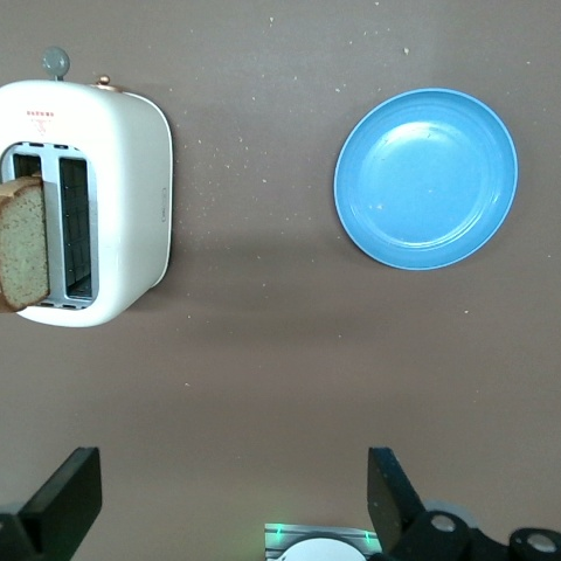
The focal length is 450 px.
What would the camera-frame (x right, y up, z backward) coordinates of the toaster be, in cm, if you shifted the origin to the gripper's fingertips? Answer: -12.9, 18.4, -21.4
Determine the 3D coordinates of the toasted bread slice in the camera frame, defined as x right, y up, z backward, and express them in cm. Answer: -20.3, 3.4, -35.5
